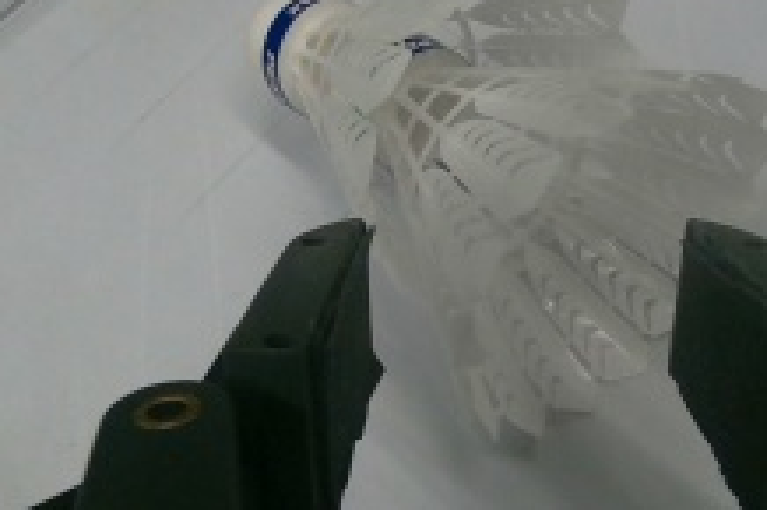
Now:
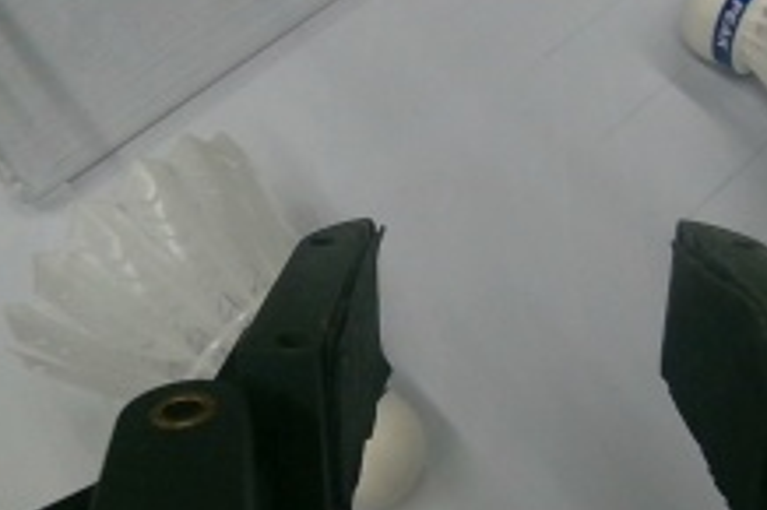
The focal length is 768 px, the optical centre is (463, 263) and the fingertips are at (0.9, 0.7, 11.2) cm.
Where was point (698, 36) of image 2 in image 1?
[265, 81]
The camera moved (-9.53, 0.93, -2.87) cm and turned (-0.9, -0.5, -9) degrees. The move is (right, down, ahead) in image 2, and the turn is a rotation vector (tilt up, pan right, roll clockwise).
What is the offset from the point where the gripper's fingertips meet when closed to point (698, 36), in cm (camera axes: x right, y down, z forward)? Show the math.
Match in image 1: (265, 81)
Lens distortion: small
With the camera's turn undone = (265, 81) rotated by (0.9, 0.5, 9) degrees = (303, 40)
Disparity in x = 303 - 698 = -395 px
Pixels from centre = 303 - 463 = -160 px
Depth = (focal length · move right - pixels from centre · move ahead) / disparity = (768 · (-9.53) - (-160) · (-2.87)) / (-395) = (-7319.04 - 459.2) / (-395) = -7778.24 / (-395) = 19.7 cm
Right of the camera = (x - centre x) · depth / focal length = (698 - 463) · 19.7 / 768 = 6.0 cm
Down from the camera = (y - centre y) · depth / focal length = (36 - 263) · 19.7 / 768 = -5.8 cm
From the fingertips = (right, down, depth) - fingertips = (6.0, -5.8, 19.7) - (0.9, 0.7, 11.2) = (5.1, -6.5, 8.5) cm
Between the fingers? no
